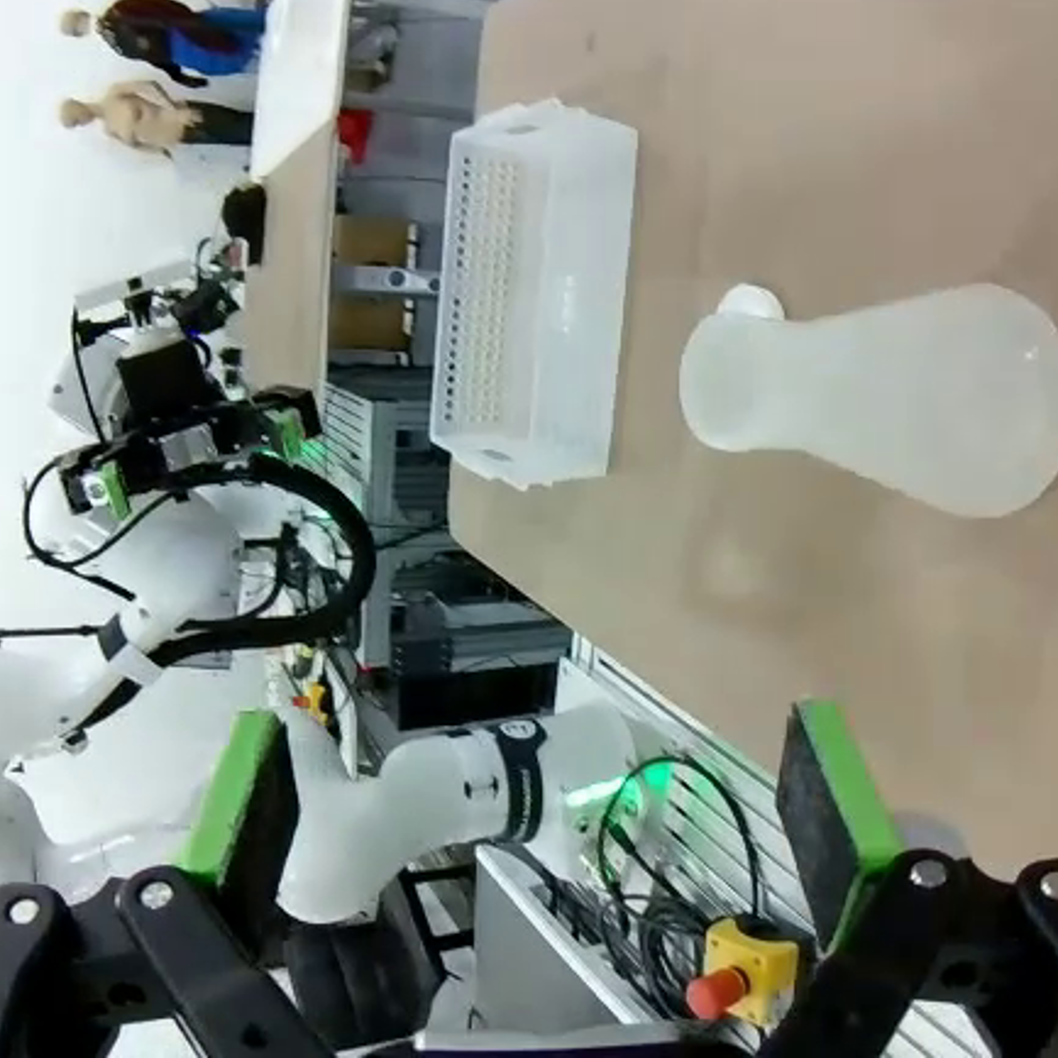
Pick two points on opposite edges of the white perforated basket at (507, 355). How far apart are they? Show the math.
True size ≈ 28.1 cm
Edge pixels: (520, 487), (546, 104)
Apparent size = √((546 − 520)² + (487 − 104)²) = 384 px
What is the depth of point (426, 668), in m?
2.076
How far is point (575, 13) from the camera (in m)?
0.699
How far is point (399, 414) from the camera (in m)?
1.883
